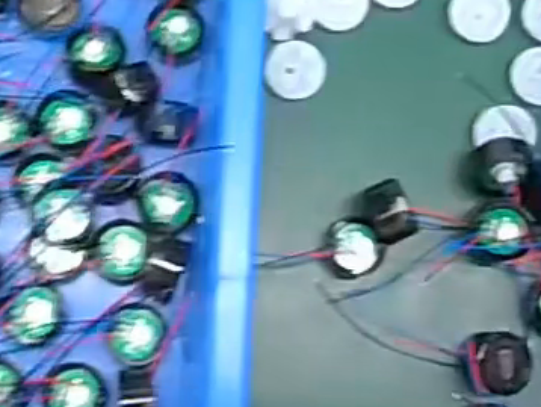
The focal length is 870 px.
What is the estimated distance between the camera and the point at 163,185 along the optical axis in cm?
29.1

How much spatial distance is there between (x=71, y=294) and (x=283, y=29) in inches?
4.73

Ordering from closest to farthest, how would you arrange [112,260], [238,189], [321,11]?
1. [238,189]
2. [112,260]
3. [321,11]

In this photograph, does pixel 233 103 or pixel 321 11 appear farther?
pixel 321 11

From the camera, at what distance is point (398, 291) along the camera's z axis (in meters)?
0.31

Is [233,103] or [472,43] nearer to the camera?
[233,103]

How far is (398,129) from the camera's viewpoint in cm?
32.9

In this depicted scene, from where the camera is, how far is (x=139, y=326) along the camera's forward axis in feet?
0.94

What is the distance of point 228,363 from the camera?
24.0 centimetres

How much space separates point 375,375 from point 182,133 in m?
0.11

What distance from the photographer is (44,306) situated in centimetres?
28.1

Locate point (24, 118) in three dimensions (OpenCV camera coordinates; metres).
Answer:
(-0.083, -0.028, 0.289)

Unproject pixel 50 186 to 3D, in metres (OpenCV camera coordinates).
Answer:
(-0.073, -0.006, 0.287)

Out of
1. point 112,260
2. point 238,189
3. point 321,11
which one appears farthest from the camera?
point 321,11

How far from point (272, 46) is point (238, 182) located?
3.30 inches

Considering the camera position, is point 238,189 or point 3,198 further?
point 3,198

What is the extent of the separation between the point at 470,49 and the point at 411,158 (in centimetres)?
4.6

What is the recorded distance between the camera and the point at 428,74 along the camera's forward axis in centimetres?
33.0

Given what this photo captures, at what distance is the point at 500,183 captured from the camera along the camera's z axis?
309 millimetres

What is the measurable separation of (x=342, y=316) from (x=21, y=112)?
130 mm

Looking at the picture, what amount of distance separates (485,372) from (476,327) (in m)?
0.02

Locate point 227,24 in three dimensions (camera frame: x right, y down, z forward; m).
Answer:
(-0.013, -0.052, 0.256)

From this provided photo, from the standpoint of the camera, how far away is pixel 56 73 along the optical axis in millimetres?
291
